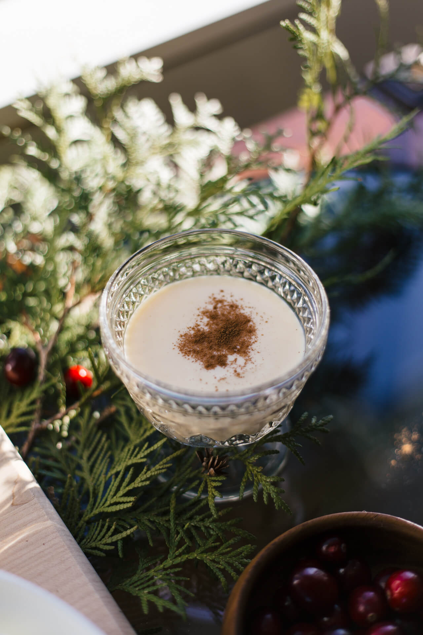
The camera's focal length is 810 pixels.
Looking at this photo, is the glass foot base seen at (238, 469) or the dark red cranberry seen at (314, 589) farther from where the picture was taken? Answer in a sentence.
I'd go with the glass foot base.
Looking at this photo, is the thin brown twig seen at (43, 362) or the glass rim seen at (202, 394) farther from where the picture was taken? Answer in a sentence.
I'd go with the thin brown twig.
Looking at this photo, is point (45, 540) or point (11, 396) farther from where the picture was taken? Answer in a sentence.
I'd go with point (11, 396).
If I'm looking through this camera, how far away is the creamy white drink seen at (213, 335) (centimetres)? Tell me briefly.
Close to 37.0 cm.
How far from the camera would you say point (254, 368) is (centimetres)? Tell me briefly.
Close to 35.4 cm.
